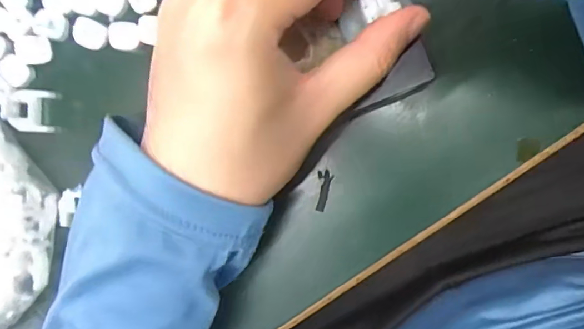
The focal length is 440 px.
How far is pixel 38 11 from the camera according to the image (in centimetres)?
22.7

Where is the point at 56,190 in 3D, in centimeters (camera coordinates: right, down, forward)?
(-12.5, 1.4, 23.9)

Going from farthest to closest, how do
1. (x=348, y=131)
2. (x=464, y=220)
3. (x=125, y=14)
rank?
(x=464, y=220) > (x=348, y=131) > (x=125, y=14)

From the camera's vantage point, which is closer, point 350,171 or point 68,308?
point 68,308

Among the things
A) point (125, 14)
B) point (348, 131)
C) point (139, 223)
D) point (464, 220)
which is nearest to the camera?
point (139, 223)

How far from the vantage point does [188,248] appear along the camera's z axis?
0.16m

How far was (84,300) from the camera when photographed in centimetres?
17.2

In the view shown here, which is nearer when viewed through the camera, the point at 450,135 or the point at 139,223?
the point at 139,223

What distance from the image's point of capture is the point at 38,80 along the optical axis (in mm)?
238

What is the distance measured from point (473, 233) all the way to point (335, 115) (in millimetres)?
279

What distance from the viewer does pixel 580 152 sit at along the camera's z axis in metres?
0.39

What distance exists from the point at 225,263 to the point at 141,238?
0.107 feet

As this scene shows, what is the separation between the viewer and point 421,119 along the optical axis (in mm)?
308

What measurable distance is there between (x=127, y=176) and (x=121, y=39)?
0.307ft

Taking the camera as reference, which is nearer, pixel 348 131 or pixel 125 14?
pixel 125 14

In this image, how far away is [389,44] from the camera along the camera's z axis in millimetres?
163

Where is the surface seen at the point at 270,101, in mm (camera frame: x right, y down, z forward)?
(-7, -20, 144)

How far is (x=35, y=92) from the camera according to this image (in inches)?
9.34

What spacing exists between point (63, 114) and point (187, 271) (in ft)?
0.43

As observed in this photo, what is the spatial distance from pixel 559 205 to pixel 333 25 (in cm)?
32.2

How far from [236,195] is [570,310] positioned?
9.82 inches

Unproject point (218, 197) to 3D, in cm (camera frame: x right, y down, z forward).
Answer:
(-2.6, 1.2, 15.8)

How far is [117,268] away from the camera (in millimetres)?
162
